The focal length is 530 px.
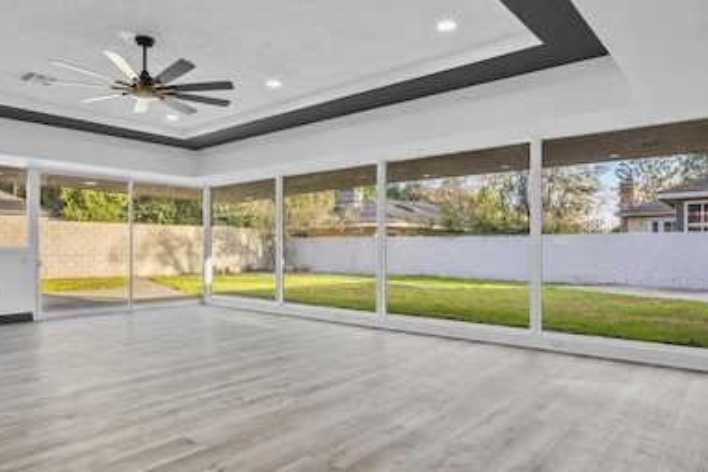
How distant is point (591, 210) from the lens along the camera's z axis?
571cm

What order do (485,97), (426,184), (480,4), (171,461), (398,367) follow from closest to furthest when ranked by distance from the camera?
(171,461), (480,4), (398,367), (485,97), (426,184)

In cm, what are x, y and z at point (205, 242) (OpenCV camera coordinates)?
(-281, 13, 970)

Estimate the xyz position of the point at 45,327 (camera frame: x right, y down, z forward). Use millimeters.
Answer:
(-4128, 1230, 6727)

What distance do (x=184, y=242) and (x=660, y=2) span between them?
8.25 m

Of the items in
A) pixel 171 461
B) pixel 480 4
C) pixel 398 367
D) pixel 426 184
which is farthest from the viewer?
pixel 426 184

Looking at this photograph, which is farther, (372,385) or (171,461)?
(372,385)

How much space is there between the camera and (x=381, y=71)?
17.2 feet

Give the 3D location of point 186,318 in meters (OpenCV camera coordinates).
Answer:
(-2.52, 1.24, 7.69)

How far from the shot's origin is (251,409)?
340 centimetres

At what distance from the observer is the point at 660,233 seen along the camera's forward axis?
5344 millimetres

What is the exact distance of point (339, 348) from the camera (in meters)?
5.53

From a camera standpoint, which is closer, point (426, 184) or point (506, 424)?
point (506, 424)

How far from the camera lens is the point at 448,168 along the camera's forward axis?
23.2 feet

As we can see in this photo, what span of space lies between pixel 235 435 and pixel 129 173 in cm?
641

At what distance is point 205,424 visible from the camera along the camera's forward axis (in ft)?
10.2

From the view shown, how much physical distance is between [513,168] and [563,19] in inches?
99.1

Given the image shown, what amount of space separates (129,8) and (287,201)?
5277mm

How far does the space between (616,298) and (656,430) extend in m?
2.83

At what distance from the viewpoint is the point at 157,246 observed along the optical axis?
9087mm

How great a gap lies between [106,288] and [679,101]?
818cm

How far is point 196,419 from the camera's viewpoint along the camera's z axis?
320cm

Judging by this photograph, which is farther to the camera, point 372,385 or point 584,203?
point 584,203
